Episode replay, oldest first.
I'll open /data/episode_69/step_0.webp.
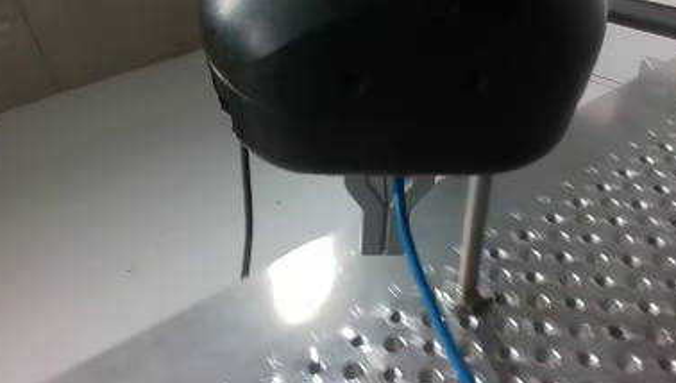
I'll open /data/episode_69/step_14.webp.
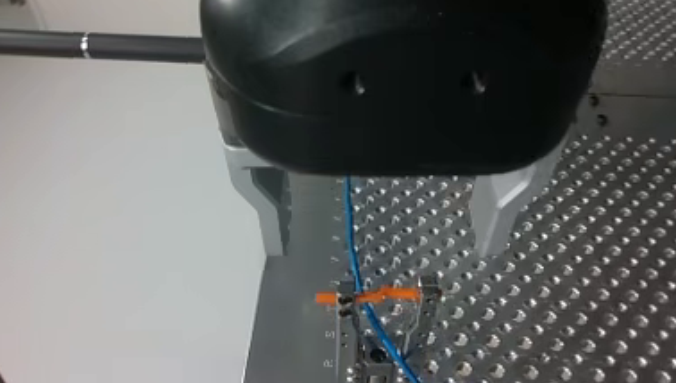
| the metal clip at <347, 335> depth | 0.2 m |
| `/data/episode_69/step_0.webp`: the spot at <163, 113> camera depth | 1.9 m |
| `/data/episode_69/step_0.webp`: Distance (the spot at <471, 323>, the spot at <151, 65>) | 2.3 m |
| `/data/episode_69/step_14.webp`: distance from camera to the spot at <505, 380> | 0.3 m |
